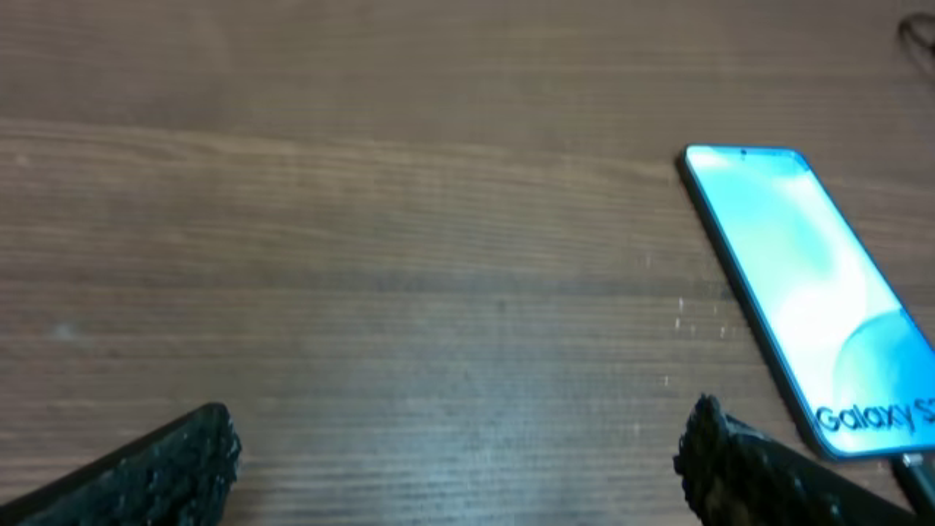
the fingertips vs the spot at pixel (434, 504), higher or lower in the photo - Higher.
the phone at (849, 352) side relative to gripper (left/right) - Right.
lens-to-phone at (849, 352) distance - 0.192 metres.
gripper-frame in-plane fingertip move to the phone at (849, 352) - 0.157 metres right, then 0.045 metres down.
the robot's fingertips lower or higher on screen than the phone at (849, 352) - Lower.
